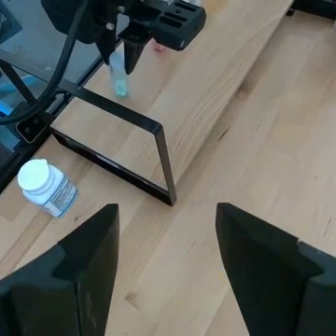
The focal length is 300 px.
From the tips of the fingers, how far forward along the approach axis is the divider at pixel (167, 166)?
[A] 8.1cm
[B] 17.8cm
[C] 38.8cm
B
